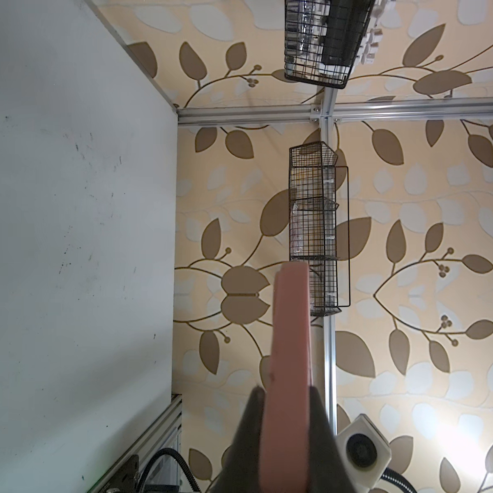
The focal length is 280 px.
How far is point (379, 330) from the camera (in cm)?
73.9
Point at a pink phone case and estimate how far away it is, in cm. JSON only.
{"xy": [285, 415], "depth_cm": 6.9}
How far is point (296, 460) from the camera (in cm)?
6.2
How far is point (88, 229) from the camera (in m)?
0.430
